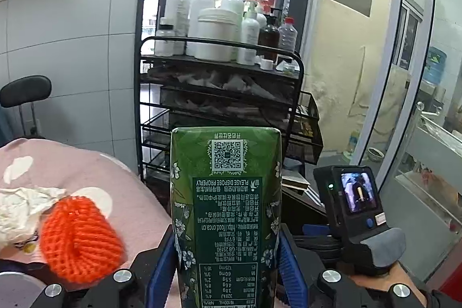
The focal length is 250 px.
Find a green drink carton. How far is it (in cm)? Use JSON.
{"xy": [227, 235], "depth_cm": 9.5}
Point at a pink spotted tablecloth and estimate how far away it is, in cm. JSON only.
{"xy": [131, 188], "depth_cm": 32.5}
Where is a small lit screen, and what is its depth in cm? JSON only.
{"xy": [359, 190], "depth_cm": 23.4}
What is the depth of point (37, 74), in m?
0.907
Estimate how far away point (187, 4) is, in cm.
65.0
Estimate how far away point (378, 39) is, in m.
1.547
